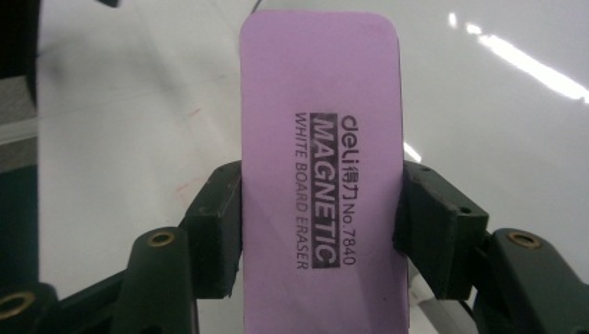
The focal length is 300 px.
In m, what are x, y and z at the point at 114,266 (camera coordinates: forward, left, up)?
(0.178, 0.106, -0.059)

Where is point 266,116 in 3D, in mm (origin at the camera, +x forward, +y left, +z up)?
(93, 9, 15)

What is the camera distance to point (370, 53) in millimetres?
94

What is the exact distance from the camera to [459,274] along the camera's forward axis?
72mm

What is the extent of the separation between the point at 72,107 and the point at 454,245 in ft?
0.99

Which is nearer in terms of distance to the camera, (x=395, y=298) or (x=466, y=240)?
(x=466, y=240)

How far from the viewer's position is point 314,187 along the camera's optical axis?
0.305ft

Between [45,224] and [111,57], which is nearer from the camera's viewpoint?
[45,224]

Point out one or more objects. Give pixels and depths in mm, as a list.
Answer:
- purple eraser [322,139]: 94 mm

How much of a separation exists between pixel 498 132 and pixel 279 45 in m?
0.28

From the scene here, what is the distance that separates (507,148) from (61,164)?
1.225 ft

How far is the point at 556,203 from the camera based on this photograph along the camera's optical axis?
24.4 cm

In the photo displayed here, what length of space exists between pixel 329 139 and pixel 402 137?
0.02 metres

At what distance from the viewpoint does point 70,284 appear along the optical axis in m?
0.17

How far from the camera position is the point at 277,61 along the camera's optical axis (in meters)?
0.09

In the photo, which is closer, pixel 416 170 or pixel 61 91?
pixel 416 170

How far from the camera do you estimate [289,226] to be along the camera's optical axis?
92 millimetres

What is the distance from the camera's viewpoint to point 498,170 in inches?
10.24
